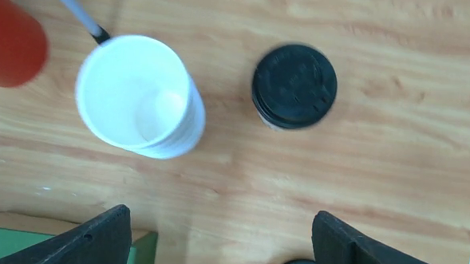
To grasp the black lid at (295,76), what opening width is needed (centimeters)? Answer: 8.4 centimeters
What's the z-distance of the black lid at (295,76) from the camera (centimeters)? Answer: 34.4 centimeters
